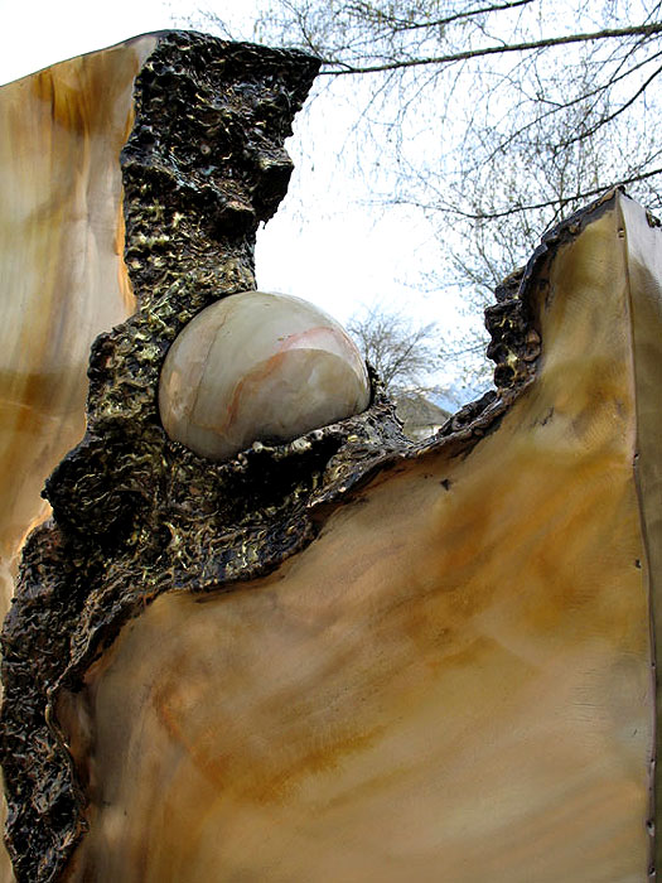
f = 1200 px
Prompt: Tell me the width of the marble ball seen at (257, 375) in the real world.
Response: 19.5 centimeters

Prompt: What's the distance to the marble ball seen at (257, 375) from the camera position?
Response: 112.5 centimeters

